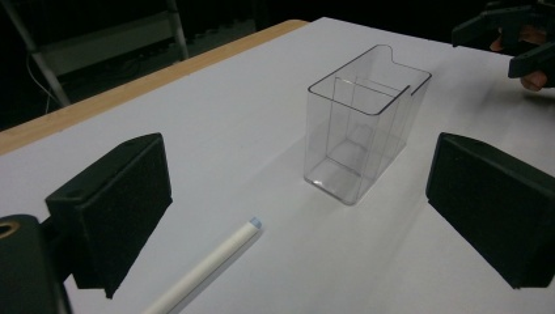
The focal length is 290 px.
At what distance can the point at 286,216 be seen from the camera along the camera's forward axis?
262mm

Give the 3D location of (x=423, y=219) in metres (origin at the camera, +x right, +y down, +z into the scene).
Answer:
(0.132, 0.056, 0.256)

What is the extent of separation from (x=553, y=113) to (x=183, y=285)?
1.591ft

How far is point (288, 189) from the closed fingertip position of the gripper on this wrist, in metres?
0.178

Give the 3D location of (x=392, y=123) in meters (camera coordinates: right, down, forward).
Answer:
(0.096, -0.028, 0.239)

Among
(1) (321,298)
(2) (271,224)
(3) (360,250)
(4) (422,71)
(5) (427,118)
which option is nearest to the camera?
(1) (321,298)

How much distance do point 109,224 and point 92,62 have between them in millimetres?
1889

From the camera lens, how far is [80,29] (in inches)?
62.00

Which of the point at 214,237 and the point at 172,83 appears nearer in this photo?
the point at 214,237

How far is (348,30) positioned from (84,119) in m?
0.539

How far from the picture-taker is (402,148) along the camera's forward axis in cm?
32.2

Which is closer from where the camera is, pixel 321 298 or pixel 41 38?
pixel 321 298

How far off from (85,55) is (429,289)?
187.3cm

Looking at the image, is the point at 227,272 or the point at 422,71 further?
the point at 422,71

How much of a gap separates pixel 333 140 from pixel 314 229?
8.0 centimetres

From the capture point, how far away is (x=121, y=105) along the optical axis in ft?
1.358

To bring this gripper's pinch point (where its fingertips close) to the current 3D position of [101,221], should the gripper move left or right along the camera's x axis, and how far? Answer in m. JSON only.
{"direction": "left", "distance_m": 0.048}

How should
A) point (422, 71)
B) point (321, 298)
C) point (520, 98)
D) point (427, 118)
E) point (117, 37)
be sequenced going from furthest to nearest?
point (117, 37) → point (520, 98) → point (427, 118) → point (422, 71) → point (321, 298)

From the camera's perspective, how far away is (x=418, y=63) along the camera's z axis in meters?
0.494

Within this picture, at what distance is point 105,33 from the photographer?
1.558m

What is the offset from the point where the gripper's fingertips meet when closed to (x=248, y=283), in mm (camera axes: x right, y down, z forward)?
(-32, 95, 105)

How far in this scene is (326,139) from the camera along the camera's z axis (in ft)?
0.793

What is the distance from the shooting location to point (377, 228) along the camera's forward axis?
0.250 metres

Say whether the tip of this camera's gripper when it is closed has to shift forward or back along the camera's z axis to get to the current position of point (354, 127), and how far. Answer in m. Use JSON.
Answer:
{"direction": "forward", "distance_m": 0.104}

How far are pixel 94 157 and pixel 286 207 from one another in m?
0.234

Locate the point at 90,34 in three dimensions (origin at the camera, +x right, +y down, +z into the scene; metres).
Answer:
(-1.005, -0.661, 1.517)

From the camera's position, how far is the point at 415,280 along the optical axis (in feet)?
0.705
